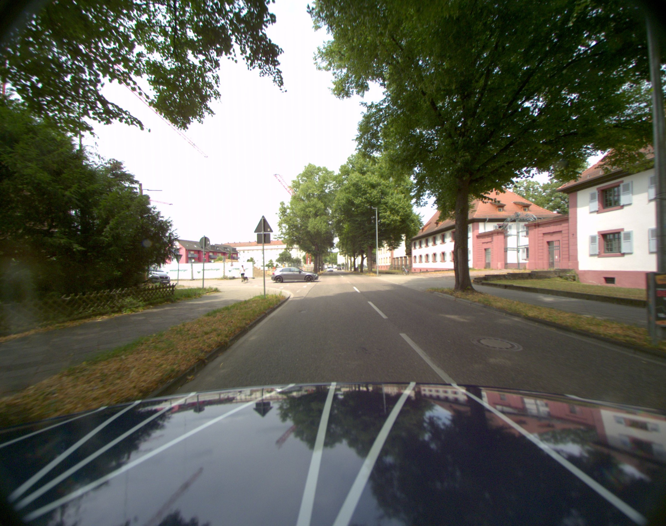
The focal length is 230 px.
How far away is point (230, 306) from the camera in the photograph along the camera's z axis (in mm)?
8973

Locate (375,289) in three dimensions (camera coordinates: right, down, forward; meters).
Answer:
(2.32, 1.34, 13.28)

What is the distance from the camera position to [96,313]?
6451 mm

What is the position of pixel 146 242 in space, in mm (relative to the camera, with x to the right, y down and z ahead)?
(-6880, -865, 8553)

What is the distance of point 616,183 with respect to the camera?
48.8ft

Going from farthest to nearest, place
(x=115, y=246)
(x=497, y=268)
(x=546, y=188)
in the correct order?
1. (x=546, y=188)
2. (x=497, y=268)
3. (x=115, y=246)

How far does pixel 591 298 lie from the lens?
8.23 meters

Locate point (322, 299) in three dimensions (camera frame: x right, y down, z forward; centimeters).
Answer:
(-55, 161, 1104)

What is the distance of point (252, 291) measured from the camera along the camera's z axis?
48.5ft

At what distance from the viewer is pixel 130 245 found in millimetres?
8697

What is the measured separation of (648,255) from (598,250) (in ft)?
8.17

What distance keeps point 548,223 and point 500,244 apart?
568 centimetres

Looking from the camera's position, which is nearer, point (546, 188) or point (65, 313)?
point (65, 313)

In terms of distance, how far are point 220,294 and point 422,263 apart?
41737mm

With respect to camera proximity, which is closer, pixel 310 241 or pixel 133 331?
pixel 133 331

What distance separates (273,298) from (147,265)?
5.28 meters

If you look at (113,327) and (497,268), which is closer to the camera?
(113,327)

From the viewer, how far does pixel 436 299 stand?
9.64 metres

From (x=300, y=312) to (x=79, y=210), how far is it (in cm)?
736

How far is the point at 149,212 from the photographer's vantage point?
334 inches

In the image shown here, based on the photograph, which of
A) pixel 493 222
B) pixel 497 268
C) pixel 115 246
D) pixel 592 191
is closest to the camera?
pixel 115 246

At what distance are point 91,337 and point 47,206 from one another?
13.1 feet

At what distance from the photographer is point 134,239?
8.64 m
